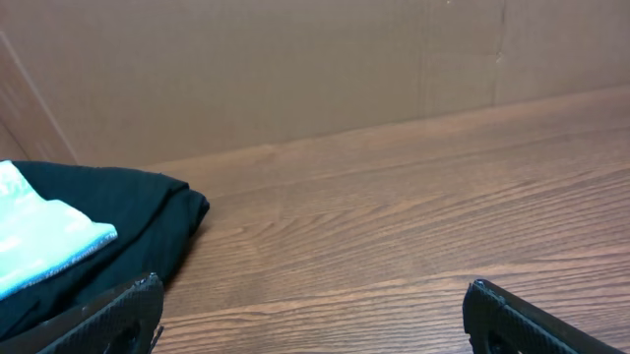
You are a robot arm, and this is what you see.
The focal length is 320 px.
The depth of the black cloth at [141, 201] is 348 mm.
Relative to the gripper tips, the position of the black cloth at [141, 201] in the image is higher.
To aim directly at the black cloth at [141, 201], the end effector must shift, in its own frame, down.
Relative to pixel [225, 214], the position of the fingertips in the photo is lower.
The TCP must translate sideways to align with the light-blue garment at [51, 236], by 241 mm left.
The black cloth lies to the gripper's left.
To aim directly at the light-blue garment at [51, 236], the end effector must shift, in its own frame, down.
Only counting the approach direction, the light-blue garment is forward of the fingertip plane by 165 mm.
